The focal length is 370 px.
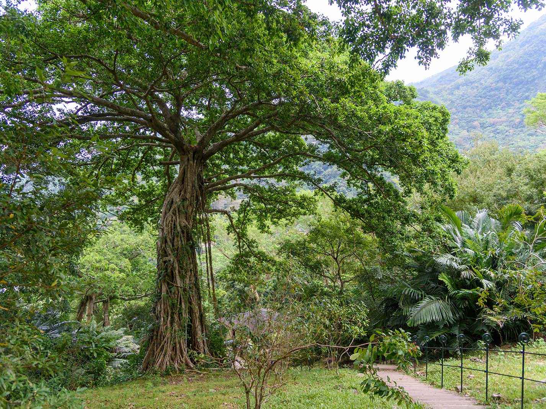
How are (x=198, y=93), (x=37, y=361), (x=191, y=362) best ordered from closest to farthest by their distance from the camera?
(x=37, y=361) < (x=191, y=362) < (x=198, y=93)

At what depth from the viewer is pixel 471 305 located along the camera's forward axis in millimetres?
9555

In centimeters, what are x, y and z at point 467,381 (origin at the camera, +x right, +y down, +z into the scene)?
(320, 292, 605)

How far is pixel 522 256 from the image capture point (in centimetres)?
975

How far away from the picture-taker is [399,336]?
2813 millimetres

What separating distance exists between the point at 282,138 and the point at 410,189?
3648mm

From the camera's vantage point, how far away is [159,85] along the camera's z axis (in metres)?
8.03

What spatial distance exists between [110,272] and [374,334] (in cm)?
1465

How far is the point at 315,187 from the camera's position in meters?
10.4

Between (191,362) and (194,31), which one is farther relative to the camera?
(191,362)

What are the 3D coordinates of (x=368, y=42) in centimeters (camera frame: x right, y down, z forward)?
(135, -228, 517)

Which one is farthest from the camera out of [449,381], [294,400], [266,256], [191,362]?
[266,256]

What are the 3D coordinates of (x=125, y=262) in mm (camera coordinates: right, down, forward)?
(-6532, 2599, 16425)

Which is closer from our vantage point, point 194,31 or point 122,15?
point 122,15

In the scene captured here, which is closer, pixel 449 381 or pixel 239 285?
pixel 449 381

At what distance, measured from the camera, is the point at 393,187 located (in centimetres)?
859

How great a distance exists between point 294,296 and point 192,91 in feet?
15.9

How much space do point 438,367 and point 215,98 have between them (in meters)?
8.22

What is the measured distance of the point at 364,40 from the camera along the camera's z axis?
16.9 feet

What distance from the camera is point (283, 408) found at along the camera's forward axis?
4.69 meters

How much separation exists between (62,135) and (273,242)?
70.8 ft

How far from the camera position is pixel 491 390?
16.5ft

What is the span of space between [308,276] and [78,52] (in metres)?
6.11
